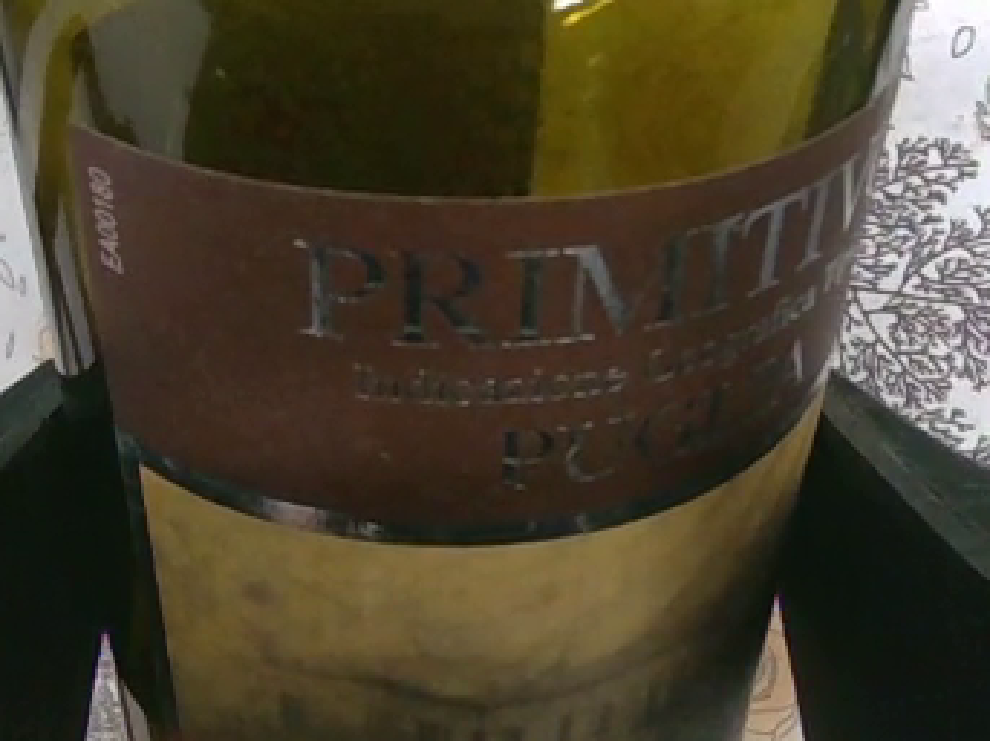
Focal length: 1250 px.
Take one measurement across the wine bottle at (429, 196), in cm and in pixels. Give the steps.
Real size ≈ 5.9 cm
Opposite edges: (33, 196), (861, 196)
Size in the image = 861 - 33 = 828 px
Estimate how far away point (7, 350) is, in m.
0.303
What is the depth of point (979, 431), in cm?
22.3
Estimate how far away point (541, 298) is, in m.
0.077
